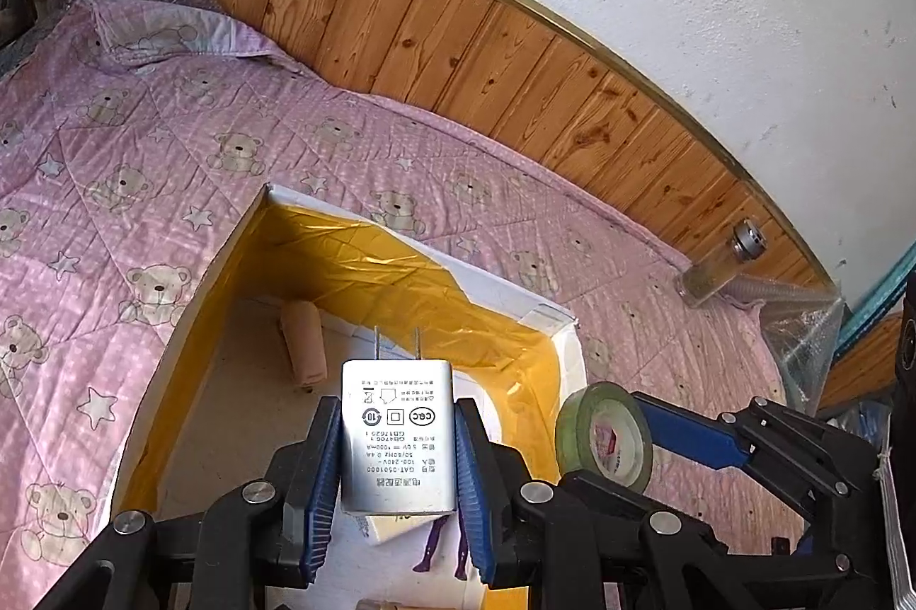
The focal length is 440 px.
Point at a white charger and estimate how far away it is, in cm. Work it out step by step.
Position in the image: (398, 448)
Edges: (344, 424), (453, 422)
Size in pixels = sqrt((453 - 344)^2 + (424 - 422)^2) = 109 px
Real size ≈ 2.9 cm
Depth = focal length * real size / size in pixels = 440 * 2.9 / 109 = 11.7 cm
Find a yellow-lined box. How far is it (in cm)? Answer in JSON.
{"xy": [397, 271], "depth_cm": 28.0}
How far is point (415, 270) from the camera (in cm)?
27.6
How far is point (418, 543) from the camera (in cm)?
27.3
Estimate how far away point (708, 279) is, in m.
0.617
